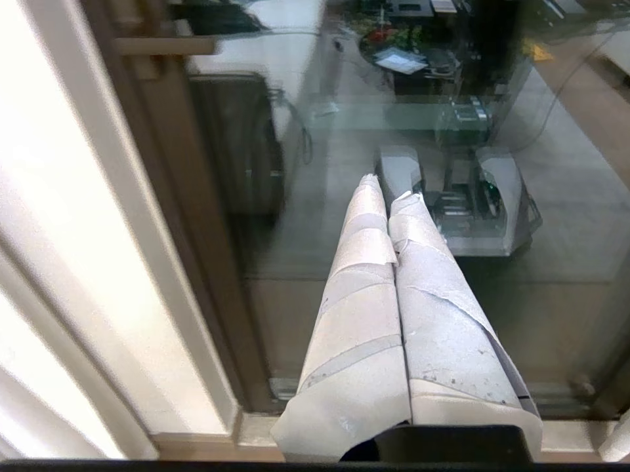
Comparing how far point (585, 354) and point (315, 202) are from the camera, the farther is point (585, 354).
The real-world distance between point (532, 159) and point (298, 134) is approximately 353 mm.
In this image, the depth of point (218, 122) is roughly 616 mm.
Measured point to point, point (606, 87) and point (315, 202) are 446 mm apart.
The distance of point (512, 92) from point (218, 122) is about 408 mm.
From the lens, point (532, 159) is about 617 mm away.
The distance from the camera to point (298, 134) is 624 mm.
